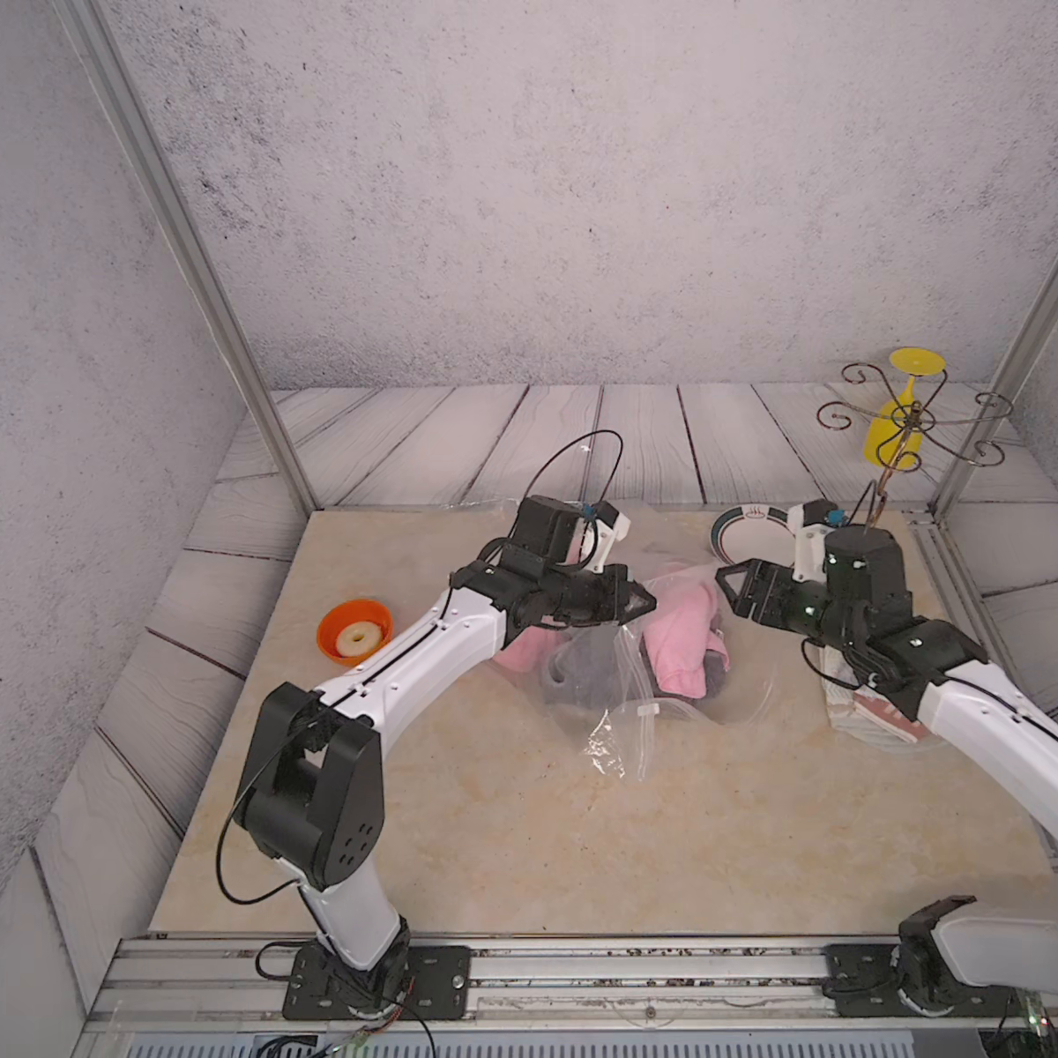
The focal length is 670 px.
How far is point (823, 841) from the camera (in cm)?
85.3
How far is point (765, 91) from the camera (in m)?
0.784
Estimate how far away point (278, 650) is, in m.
1.049
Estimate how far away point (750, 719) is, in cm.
91.5
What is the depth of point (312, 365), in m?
1.052
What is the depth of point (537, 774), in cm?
90.7
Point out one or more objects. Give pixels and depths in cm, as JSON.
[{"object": "metal cup stand dark base", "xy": [914, 420], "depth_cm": 90.3}, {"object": "yellow plastic goblet", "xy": [896, 437], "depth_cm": 89.9}]
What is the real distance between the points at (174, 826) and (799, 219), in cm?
115.2
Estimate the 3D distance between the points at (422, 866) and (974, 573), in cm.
102.4
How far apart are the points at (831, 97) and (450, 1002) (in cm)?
112.0
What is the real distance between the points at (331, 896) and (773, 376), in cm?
92.6
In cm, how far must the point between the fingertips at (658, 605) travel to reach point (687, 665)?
10.2
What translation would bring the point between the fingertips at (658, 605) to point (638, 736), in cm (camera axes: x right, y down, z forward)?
-2.5, 15.9, -1.4
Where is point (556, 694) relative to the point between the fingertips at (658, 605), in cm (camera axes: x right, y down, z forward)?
-12.8, 11.9, 4.2
